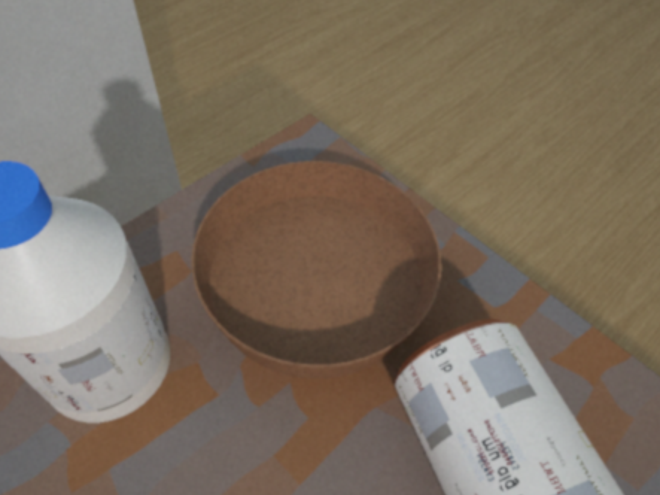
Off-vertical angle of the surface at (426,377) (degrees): 38 degrees
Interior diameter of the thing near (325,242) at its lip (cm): 13.8 centimeters
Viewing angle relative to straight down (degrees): 36 degrees
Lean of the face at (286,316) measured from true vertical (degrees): 90 degrees
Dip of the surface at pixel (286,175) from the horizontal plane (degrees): 79 degrees
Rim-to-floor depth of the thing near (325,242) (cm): 2.6 centimeters
